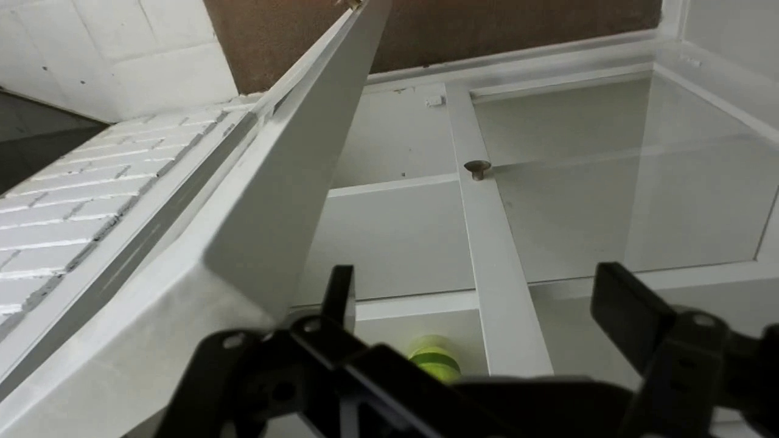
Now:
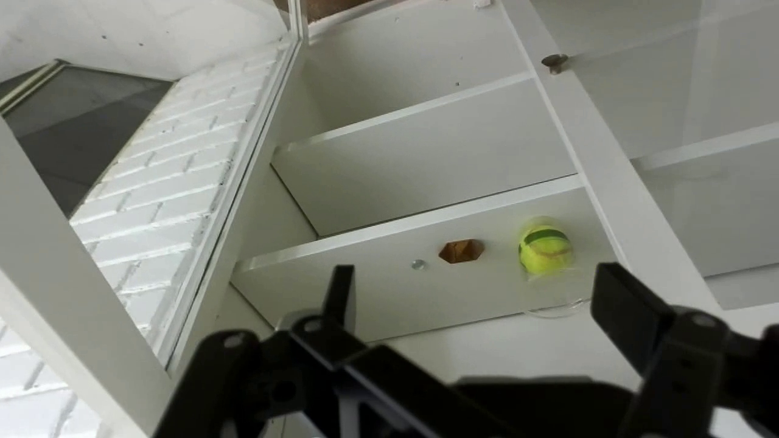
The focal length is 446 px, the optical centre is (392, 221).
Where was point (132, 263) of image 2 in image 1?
out of view
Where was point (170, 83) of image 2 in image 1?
[106, 125]
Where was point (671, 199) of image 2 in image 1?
[578, 335]
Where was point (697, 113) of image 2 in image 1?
[624, 242]
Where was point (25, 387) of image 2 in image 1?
out of view
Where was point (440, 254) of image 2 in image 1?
hidden
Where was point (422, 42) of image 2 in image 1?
[372, 128]
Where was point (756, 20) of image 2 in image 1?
[680, 161]
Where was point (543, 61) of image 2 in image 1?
[465, 165]
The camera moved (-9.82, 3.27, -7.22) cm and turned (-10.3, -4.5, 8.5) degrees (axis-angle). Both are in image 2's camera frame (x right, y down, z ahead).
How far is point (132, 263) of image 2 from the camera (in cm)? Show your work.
Match in image 1: out of view, so can't triangulate
Depth by eye ≈ 69.8 cm
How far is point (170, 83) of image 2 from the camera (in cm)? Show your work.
Match in image 1: (106, 125)
Lens distortion: small
Without the rotation = (106, 125) rotated by (10.3, 4.5, -8.5) degrees = (125, 86)
Disparity in x = 125 - 170 = -45 px
Pixels from centre = 125 - 392 = -267 px
Depth = (focal length · move right - pixels from centre · move ahead) / disparity = (446 · (-9.82) - (-267) · (-7.22)) / (-45) = (-4379.72 - 1927.74) / (-45) = -6307.46 / (-45) = 140.2 cm
